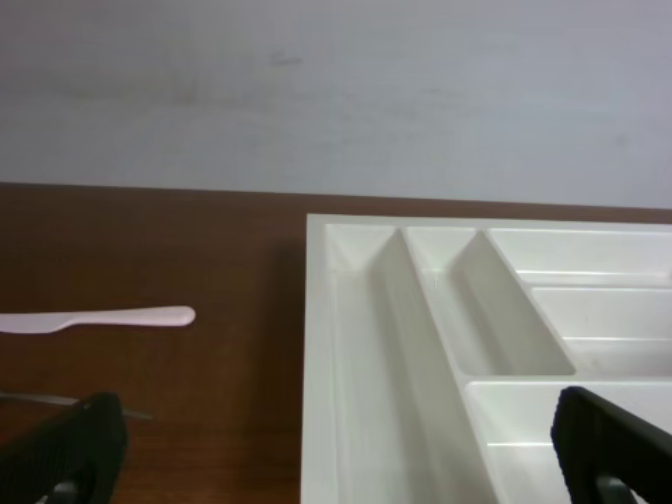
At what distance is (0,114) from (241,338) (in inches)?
18.01

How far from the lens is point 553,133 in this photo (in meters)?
0.595

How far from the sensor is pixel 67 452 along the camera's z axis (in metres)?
0.077

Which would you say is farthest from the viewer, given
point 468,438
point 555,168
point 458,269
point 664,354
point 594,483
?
point 555,168

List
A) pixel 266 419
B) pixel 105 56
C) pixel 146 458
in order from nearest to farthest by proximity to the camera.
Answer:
pixel 146 458, pixel 266 419, pixel 105 56

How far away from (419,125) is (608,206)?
1.014 feet

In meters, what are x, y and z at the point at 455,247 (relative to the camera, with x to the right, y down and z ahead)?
(0.120, -0.005, 0.455)

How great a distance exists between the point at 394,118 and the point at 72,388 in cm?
45.5

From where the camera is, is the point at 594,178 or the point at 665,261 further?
the point at 594,178

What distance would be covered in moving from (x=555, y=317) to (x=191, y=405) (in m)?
0.297

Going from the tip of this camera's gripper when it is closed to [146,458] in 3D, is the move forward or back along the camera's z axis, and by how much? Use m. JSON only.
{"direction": "forward", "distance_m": 0.173}

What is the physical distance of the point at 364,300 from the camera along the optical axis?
434mm

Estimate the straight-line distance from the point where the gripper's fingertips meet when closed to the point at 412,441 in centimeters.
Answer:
23.1

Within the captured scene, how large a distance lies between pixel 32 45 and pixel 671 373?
0.725 meters

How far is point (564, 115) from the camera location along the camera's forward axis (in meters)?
0.584

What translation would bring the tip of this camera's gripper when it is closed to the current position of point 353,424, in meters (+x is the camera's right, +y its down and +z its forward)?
(0.012, 0.085, 0.215)

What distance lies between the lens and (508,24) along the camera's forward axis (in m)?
0.532

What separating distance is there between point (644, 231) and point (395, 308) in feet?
0.906

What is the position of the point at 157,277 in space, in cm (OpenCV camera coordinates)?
(-16.7, 2.4, 42.8)

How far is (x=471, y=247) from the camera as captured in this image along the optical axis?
1.478 feet

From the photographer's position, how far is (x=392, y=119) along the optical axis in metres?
0.581

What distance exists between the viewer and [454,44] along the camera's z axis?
0.541 meters

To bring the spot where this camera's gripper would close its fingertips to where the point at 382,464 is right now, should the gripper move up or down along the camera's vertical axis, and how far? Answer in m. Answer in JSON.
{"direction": "down", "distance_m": 0.100}

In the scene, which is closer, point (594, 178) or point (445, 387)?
point (445, 387)

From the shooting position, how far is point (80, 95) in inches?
21.80

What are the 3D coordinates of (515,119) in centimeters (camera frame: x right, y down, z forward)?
(23.4, -17.2, 58.6)

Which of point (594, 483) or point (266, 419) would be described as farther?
point (266, 419)
